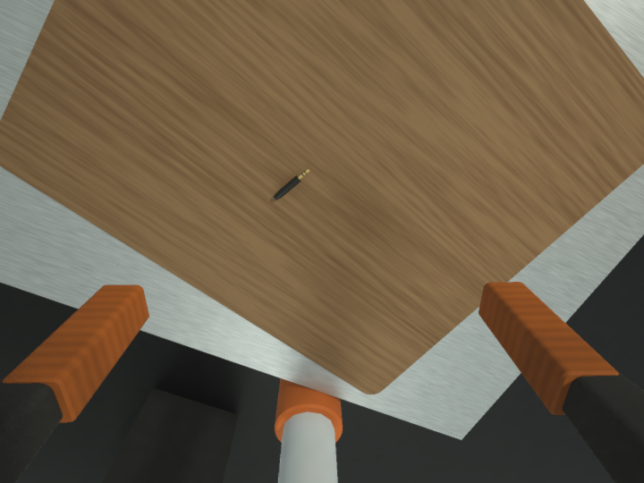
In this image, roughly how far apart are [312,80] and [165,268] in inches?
9.86

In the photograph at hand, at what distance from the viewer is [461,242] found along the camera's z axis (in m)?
0.389

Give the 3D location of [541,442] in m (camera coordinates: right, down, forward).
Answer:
(0.857, 0.784, 1.400)

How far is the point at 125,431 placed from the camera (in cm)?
133.6

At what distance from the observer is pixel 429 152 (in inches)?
13.78

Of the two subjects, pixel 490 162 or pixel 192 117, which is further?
pixel 490 162

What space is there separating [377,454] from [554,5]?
151.9 cm

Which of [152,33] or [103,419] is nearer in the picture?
[152,33]

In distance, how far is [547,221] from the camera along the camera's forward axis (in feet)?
1.250

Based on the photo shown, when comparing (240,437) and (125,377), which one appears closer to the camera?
(125,377)

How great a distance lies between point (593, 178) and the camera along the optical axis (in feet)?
1.192

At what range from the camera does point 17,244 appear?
383 mm

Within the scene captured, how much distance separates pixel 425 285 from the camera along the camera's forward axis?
1.344ft

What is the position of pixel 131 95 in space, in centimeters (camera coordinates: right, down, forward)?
(-17.3, -13.2, 32.5)

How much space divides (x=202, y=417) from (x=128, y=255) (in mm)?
1052

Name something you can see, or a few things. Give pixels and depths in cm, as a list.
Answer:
- plug (290, 185): 35.3 cm

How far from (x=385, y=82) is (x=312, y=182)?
0.370 ft

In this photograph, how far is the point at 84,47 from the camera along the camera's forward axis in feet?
1.014
